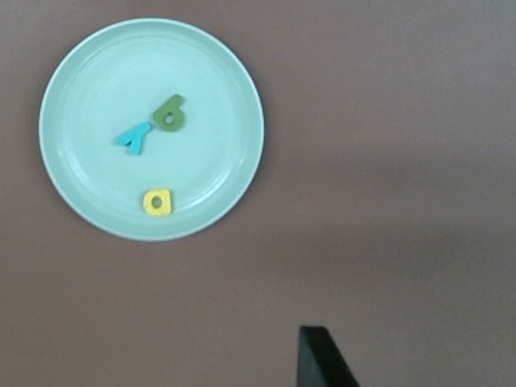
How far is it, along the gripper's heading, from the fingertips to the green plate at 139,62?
about 34.7 centimeters
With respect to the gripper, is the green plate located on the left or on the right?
left
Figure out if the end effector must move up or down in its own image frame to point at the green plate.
up
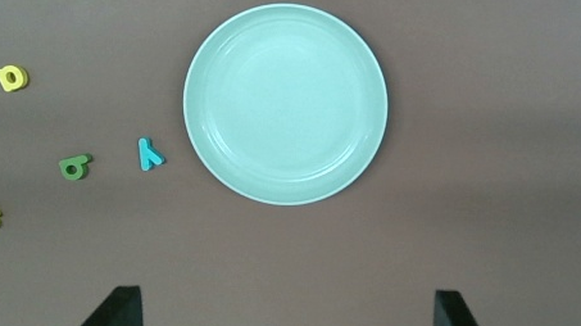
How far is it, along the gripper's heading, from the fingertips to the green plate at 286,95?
about 34.4 centimeters
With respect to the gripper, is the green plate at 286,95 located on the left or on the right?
left
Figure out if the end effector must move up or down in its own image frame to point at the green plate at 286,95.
up
